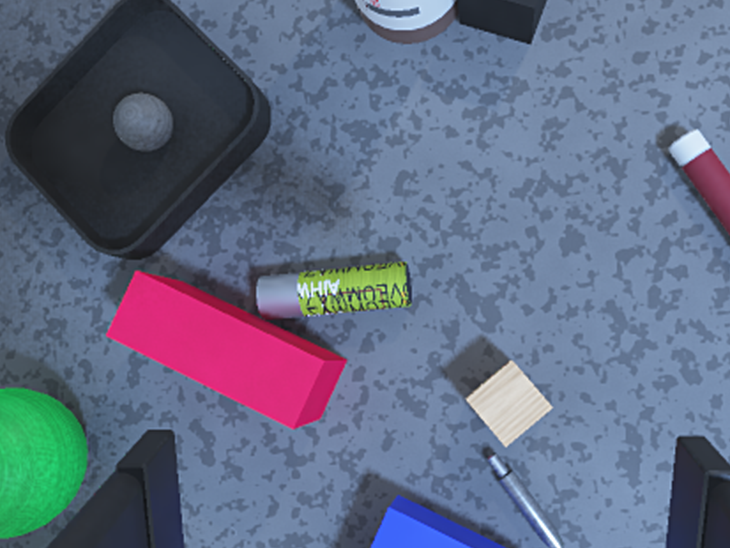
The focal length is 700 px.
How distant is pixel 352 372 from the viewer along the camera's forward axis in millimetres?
334

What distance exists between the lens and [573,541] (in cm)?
30.7

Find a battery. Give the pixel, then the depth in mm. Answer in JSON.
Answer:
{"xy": [334, 290], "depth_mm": 319}

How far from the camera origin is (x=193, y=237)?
357 millimetres

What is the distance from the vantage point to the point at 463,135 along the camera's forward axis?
0.337m

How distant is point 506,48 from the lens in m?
0.338

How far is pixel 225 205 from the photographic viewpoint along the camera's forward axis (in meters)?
0.356

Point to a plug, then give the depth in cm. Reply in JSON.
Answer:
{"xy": [525, 504], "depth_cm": 30.4}

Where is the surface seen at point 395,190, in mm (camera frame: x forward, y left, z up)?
(340, -15, 41)

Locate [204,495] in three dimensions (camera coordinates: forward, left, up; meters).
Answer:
(0.341, 0.078, -0.108)

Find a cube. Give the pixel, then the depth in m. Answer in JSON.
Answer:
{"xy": [508, 403], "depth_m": 0.294}

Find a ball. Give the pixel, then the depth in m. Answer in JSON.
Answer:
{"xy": [2, 464], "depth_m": 0.296}

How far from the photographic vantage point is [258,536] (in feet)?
1.095

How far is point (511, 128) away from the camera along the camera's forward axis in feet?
1.092
